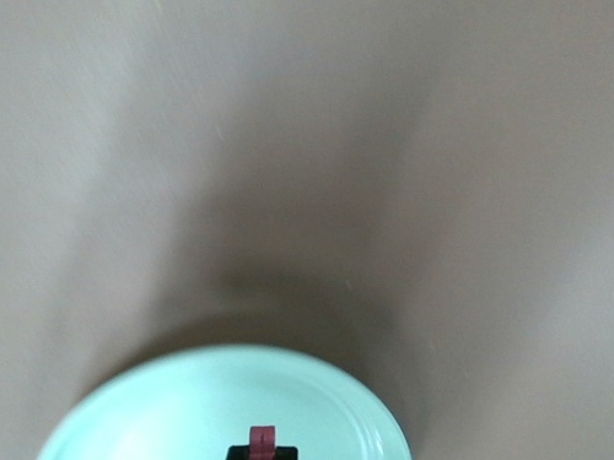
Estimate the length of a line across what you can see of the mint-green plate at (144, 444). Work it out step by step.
Real size: about 17.1 cm
Edge pixels: (41, 452), (398, 426)
Size in the image = sqrt((398 - 41)^2 + (452 - 426)^2) = 358 px
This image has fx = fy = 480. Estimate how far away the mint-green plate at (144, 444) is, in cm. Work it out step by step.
Distance = focal length * real size / size in the image = 480 * 17.1 / 358 = 22.9 cm
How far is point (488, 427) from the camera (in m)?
0.286
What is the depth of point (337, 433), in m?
0.259
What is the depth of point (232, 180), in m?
0.215
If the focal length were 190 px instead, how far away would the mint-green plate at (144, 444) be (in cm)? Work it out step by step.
Distance = focal length * real size / size in the image = 190 * 17.1 / 358 = 9.1 cm
